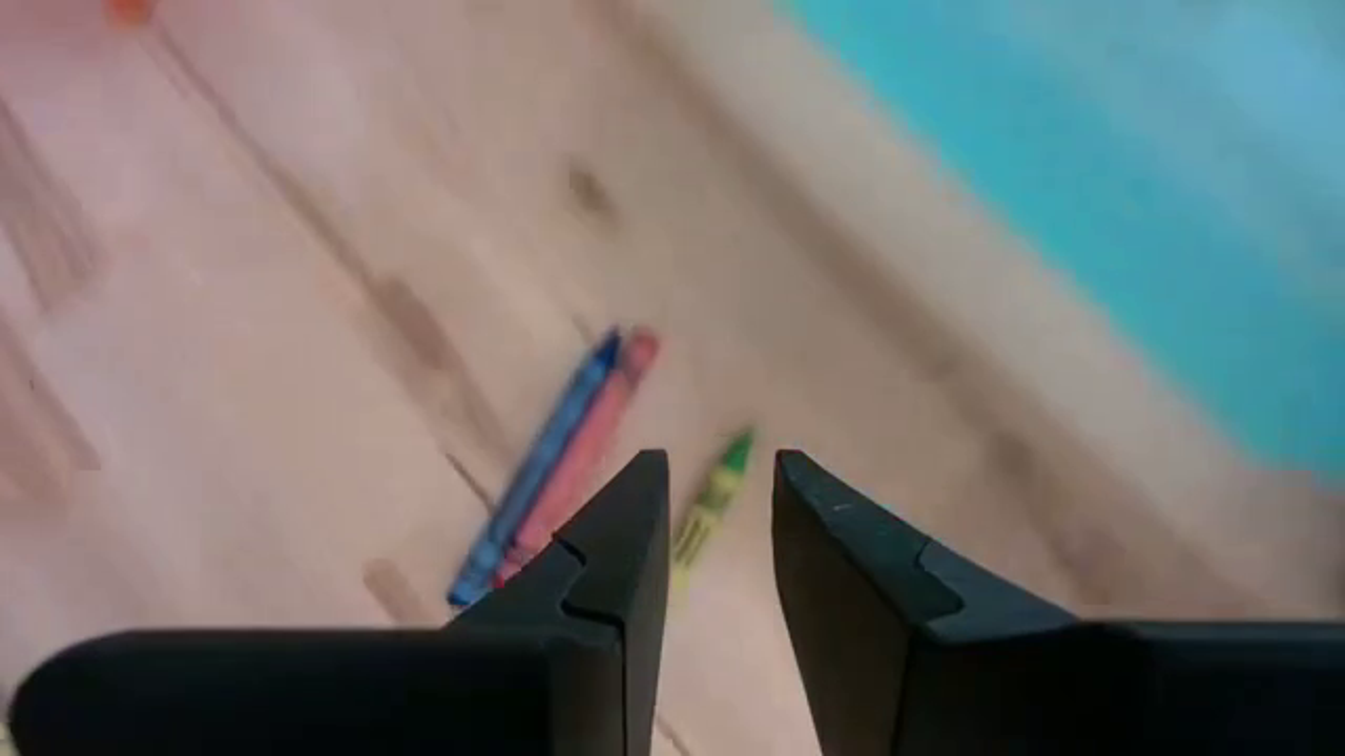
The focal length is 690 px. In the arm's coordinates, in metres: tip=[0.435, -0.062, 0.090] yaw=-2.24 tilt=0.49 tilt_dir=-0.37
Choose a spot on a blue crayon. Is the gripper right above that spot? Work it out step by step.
Blue crayon: at (543, 463)
Spot straight below the gripper: (754, 471)
Gap right in the image ≈ -0.059 m
Gap up in the image ≈ 0.003 m
Image right, in the arm's axes = (cos(yaw), sin(yaw)) = (cos(-2.24), sin(-2.24)) = (-0.620, -0.784)
Image up, in the arm's axes = (-sin(yaw), cos(yaw)) = (0.784, -0.620)
Move = gap right × image right + gap up × image up = -0.059 × (-0.620, -0.784) + 0.003 × (0.784, -0.620) = (0.039, 0.044) m
Target = tip + move = (0.435, -0.062) + (0.039, 0.044) = (0.474, -0.018) m
Length of the move = √(0.039² + 0.044²) = 0.059 m
Lined up (within 0.02 m)? 0.059 ≥ 0.02, so no
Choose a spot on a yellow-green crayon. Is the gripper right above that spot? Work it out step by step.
Yellow-green crayon: at (711, 498)
Spot straight below the gripper: (754, 471)
Gap right in the image ≈ -0.012 m
Gap up in the image ≈ -0.007 m
Image right, in the arm's axes = (cos(yaw), sin(yaw)) = (cos(-2.24), sin(-2.24)) = (-0.620, -0.784)
Image up, in the arm's axes = (-sin(yaw), cos(yaw)) = (0.784, -0.620)
Move = gap right × image right + gap up × image up = -0.012 × (-0.620, -0.784) + (-0.007) × (0.784, -0.620) = (0.002, 0.014) m
Target = tip + move = (0.435, -0.062) + (0.002, 0.014) = (0.437, -0.048) m
Length of the move = √(0.002² + 0.014²) = 0.014 m
Lined up (within 0.02 m)? 0.014 < 0.02, so yes
